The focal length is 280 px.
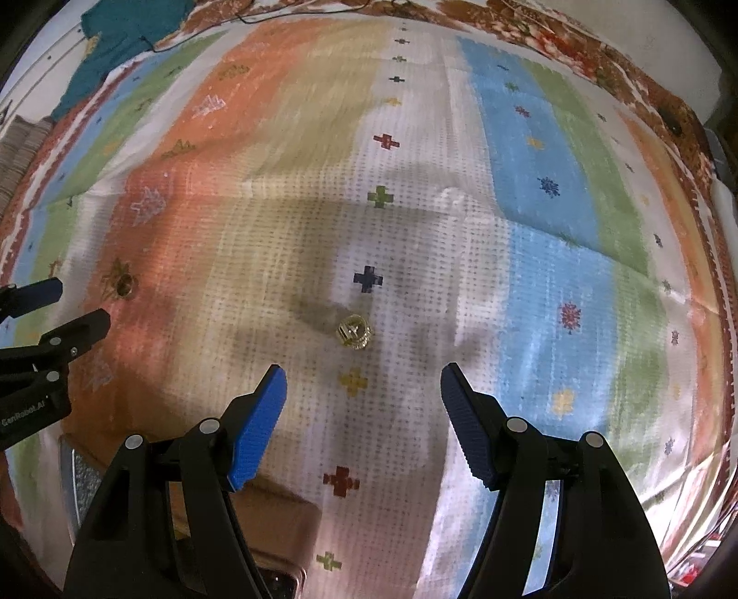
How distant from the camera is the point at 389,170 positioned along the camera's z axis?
0.18m

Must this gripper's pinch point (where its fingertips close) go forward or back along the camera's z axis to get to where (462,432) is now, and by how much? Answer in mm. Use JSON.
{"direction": "back", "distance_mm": 40}

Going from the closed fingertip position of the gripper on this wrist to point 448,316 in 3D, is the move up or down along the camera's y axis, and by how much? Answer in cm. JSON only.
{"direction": "up", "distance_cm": 2.8}

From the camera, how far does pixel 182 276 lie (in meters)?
0.16

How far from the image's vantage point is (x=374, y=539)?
4.64 inches

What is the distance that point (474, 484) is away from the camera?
0.423ft

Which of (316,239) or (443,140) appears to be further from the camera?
(443,140)

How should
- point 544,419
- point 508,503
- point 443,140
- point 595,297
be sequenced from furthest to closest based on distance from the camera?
point 443,140
point 595,297
point 544,419
point 508,503

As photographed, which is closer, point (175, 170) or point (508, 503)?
point (508, 503)

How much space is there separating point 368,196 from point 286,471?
0.17 metres

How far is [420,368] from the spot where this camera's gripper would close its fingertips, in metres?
0.03

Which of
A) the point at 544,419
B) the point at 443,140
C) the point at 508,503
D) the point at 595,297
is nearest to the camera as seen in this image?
the point at 508,503

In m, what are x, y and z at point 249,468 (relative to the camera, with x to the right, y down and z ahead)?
(-0.037, 0.051, 0.071)

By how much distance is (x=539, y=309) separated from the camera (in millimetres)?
160

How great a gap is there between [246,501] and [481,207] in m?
0.23

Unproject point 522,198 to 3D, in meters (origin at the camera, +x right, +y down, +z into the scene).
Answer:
(0.119, -0.079, 0.185)

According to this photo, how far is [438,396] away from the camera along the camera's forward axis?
14.4 cm

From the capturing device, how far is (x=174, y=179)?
176 mm

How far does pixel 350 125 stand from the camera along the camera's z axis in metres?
0.20

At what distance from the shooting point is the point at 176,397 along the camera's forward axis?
0.455 feet

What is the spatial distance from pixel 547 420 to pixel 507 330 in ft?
0.22

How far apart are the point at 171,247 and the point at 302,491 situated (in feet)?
0.60

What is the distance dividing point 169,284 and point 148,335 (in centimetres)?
3.7

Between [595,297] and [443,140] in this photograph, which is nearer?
[595,297]

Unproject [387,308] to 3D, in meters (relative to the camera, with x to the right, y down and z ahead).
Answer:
(0.011, 0.004, 0.157)

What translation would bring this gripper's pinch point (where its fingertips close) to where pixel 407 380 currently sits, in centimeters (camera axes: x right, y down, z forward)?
(2.0, 0.6, 1.7)
